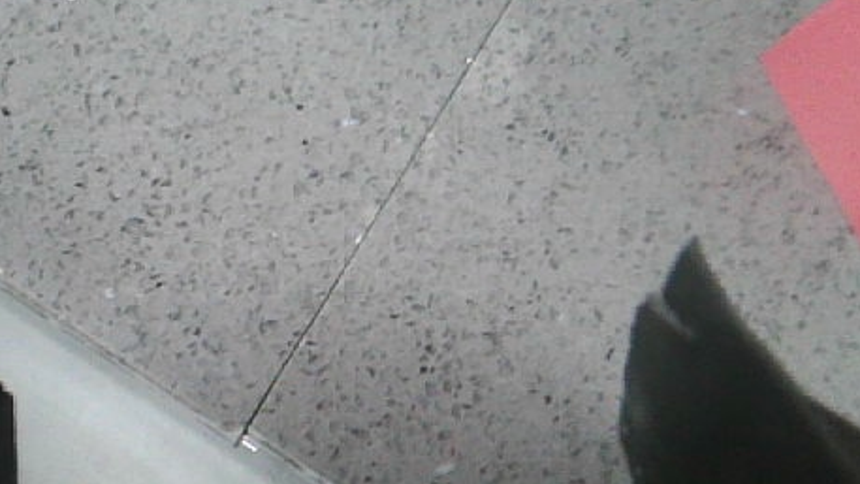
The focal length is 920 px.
1. Sideways, where's the pink block compared to the fingertips, in inches? Answer in JSON. Positive means left.
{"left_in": -5.5}
2. What vertical correction in the tool frame aligns the tool tip with the pink block, in inches? Answer in JSON. Count down as positive.
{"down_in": -0.1}
3. Moving forward 10 in along where it's aimed, does the hand stay short of the pink block? Answer in JSON.
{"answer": false}
